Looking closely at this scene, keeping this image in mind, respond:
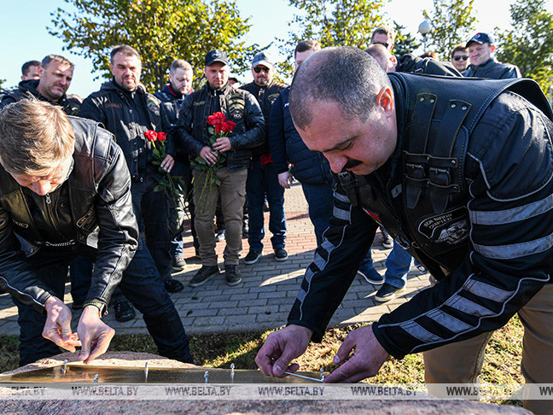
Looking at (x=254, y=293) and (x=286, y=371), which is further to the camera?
(x=254, y=293)

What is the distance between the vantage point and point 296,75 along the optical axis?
1.48 m

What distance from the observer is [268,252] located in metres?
5.64

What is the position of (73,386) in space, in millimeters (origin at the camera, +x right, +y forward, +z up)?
(-747, 1364, -659)

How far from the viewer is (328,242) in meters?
1.96

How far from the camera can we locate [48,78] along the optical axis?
3931 mm

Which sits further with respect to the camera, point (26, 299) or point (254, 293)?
point (254, 293)

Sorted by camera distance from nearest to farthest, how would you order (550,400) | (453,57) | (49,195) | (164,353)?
(550,400) → (49,195) → (164,353) → (453,57)

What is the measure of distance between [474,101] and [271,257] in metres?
4.15

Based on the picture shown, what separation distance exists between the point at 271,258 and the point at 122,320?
2202mm

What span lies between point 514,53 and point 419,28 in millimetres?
18044

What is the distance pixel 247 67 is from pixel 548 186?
15.1m

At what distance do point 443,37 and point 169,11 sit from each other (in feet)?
53.9

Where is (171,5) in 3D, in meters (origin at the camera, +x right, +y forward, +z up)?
(-3.49, 12.48, 6.66)

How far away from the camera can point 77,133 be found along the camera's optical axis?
85.4 inches

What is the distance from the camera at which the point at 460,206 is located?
5.06 feet

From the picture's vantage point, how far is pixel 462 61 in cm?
748

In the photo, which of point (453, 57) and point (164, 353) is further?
point (453, 57)

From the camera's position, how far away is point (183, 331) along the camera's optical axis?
2.76 meters

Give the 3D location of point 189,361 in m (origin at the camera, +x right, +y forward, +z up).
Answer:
(-0.65, 2.84, -1.15)

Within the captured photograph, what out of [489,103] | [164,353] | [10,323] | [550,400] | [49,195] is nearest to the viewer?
[489,103]

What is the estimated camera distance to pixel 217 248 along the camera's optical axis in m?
6.07

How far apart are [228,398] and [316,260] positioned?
918mm
